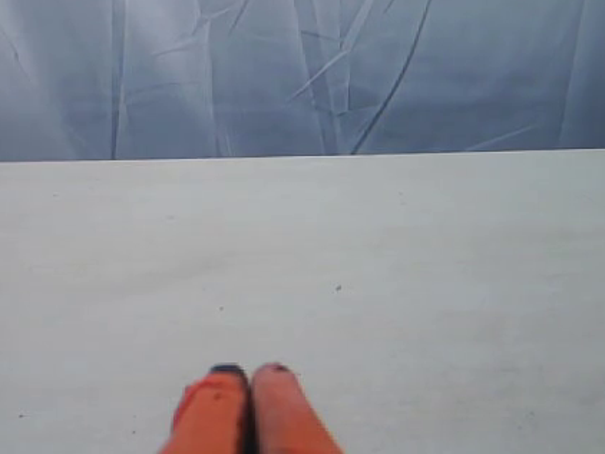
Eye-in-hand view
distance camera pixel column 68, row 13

750 millimeters

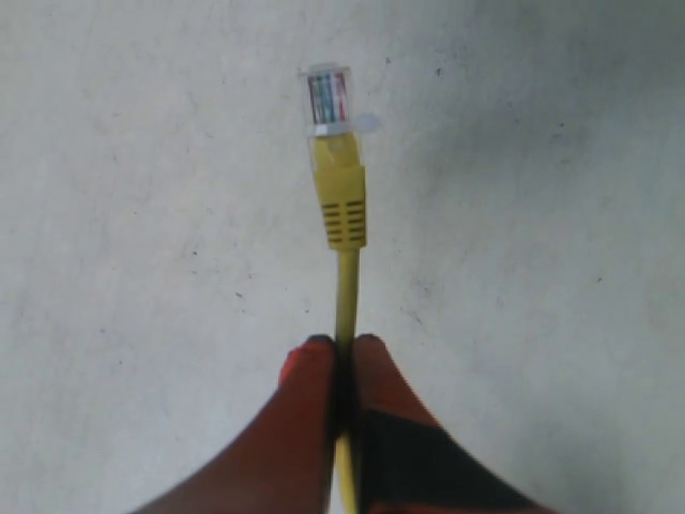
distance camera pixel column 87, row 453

208 millimeters

